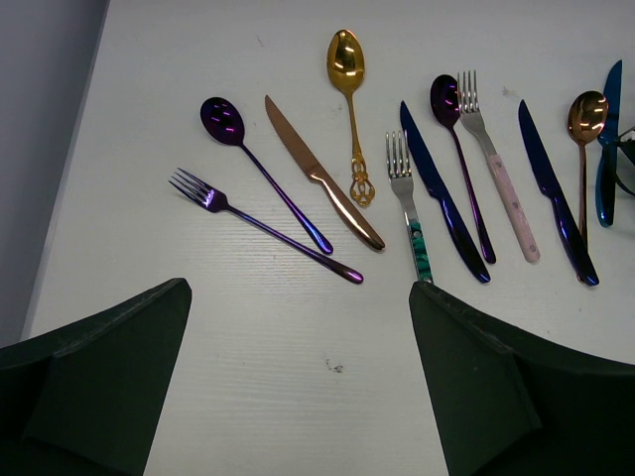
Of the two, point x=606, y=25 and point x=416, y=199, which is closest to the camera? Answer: point x=416, y=199
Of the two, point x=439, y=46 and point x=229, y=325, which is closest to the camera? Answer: point x=229, y=325
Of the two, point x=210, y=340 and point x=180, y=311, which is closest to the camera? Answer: point x=180, y=311
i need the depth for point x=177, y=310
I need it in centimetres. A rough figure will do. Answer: 14
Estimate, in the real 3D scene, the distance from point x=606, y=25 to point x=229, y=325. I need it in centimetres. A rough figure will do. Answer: 55
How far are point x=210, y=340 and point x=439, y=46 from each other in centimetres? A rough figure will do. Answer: 41
